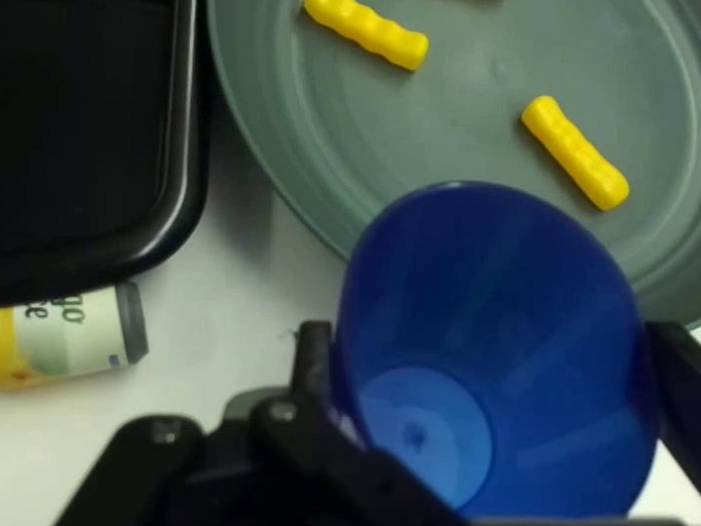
- depth to the spot at pixel 576,408: 17.3 cm
- the small can at pixel 51,338 depth value: 21.4 cm
- the spot at pixel 133,9 depth estimate: 28.0 cm
- camera range to the spot at pixel 452,42: 30.8 cm
- distance between the small can at pixel 51,338 and the spot at pixel 133,9: 13.7 cm
- farther from viewpoint the spot at pixel 499,146 vs the spot at pixel 192,409: the spot at pixel 499,146
